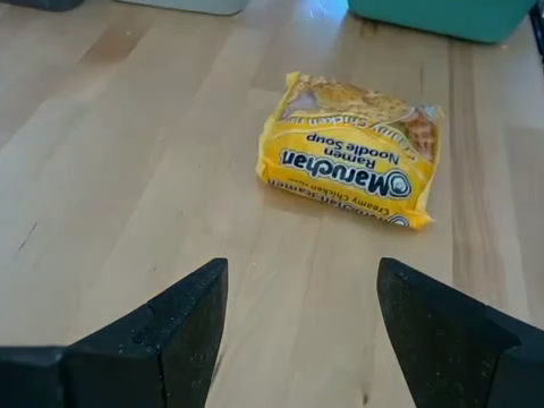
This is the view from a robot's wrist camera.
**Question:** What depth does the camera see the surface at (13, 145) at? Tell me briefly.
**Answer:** From the viewpoint of this photo, the surface at (13, 145) is 31.9 cm away.

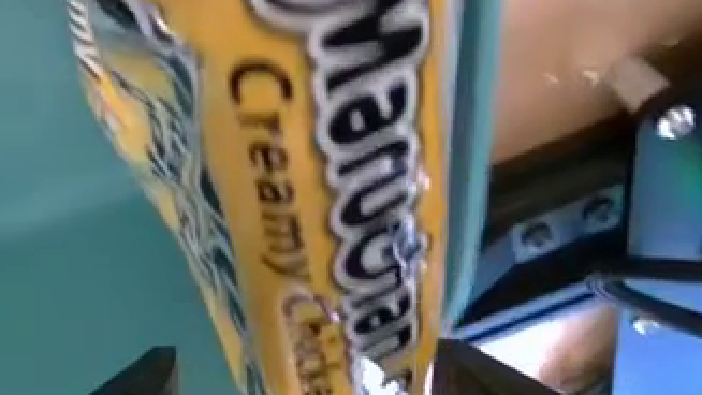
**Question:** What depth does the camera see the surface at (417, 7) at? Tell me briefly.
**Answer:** From the viewpoint of this photo, the surface at (417, 7) is 7.1 cm away.

